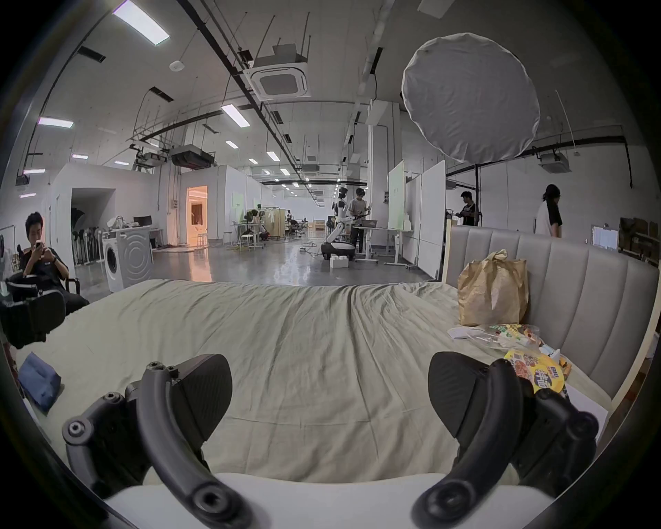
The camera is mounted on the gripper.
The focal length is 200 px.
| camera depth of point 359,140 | 6.1 metres |
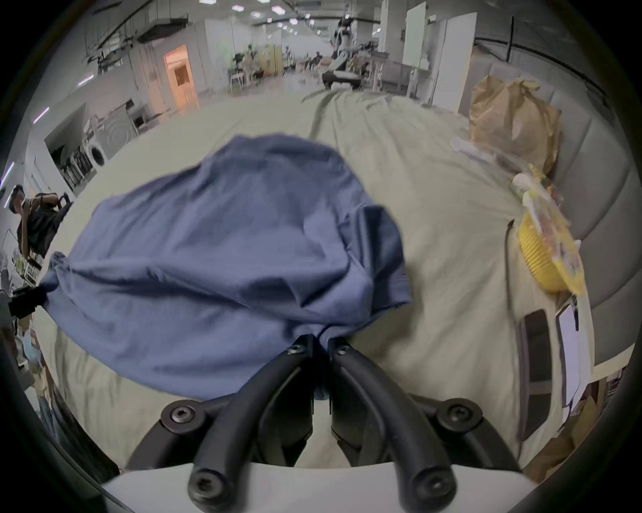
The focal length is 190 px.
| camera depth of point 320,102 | 0.5 metres |
